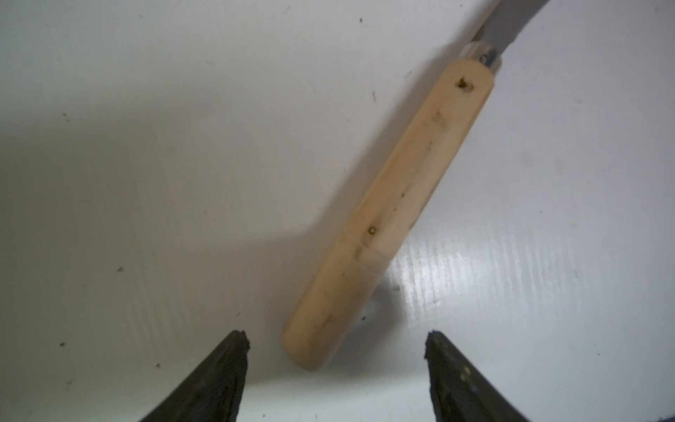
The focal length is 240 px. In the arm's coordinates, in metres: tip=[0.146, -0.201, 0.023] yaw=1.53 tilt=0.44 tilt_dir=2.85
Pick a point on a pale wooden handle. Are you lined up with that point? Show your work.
Pale wooden handle: pixel (331, 304)
Going straight down, the gripper lands at: (337, 343)
Gap right in the picture ≈ -0.003 m
Gap up in the picture ≈ 0.016 m
Picture right, in the arm's axes = (cos(yaw), sin(yaw)) = (cos(1.53), sin(1.53)) = (0.041, 0.999)
Picture up, in the arm's axes = (-sin(yaw), cos(yaw)) = (-0.999, 0.041)
Move = gap right · picture right + gap up · picture up = -0.003 · (0.041, 0.999) + 0.016 · (-0.999, 0.041) = (-0.016, -0.002) m
New position = tip + move = (0.146, -0.201) + (-0.016, -0.002) = (0.130, -0.203) m
Distance to move = √((-0.016)² + (-0.002)²) = 0.016 m
Lined up (within 0.02 m)? 0.016 < 0.02, so yes
